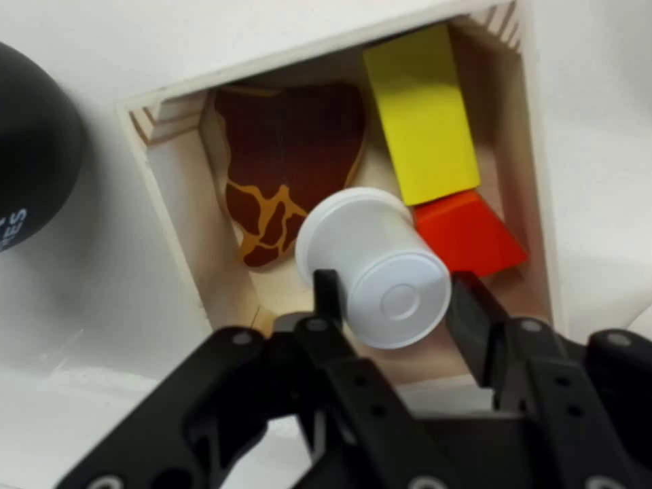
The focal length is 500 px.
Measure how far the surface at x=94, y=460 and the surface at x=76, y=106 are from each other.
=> 19.2 cm
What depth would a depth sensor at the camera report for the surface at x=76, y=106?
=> 22.5 cm
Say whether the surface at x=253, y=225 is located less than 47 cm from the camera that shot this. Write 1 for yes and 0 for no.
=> 1
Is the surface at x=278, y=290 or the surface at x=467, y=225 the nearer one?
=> The surface at x=467, y=225
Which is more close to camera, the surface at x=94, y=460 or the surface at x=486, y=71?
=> The surface at x=94, y=460
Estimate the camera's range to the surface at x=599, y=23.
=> 19.7 cm
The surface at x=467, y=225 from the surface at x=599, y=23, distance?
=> 9.2 cm
